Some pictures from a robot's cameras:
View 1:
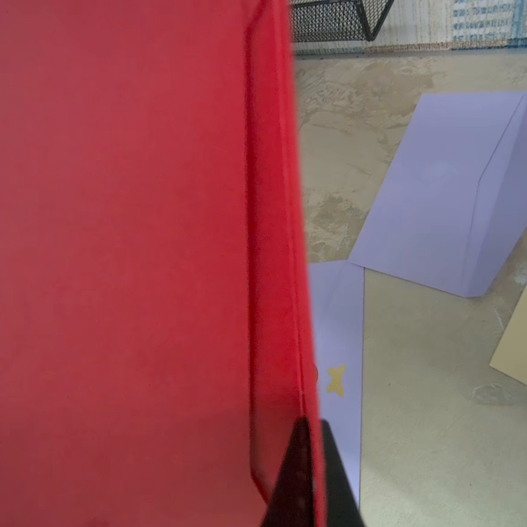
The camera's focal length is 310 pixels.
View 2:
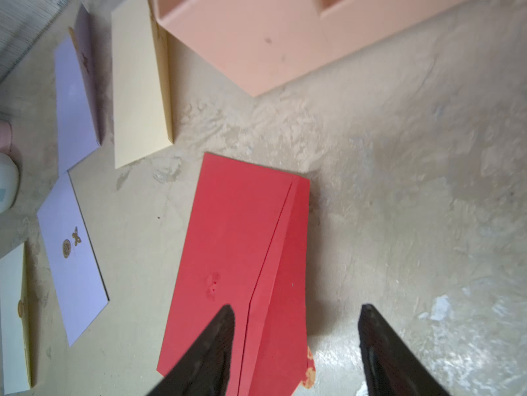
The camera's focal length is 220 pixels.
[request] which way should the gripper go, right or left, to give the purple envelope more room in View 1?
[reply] left
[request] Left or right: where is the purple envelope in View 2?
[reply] left
